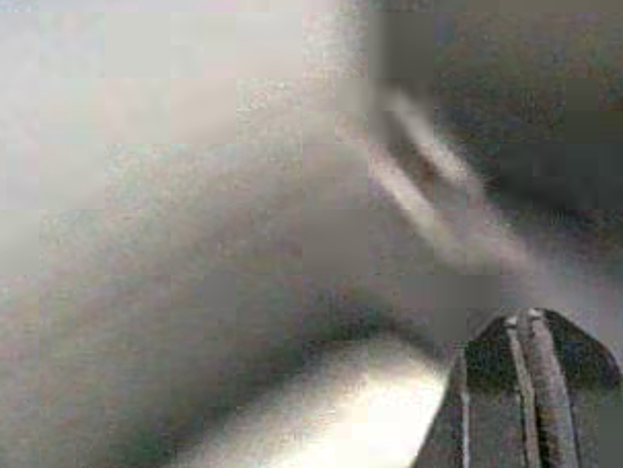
- What's the spatial distance between point (x=313, y=183) and point (x=249, y=292)? Report lengths in inches.
- 2.5 in
- At what distance from the camera does point (x=99, y=397) appear? Report lengths in inches.
- 15.6 in
- Distance of point (x=482, y=267) from camera < 30 in? Return a boolean.
- true
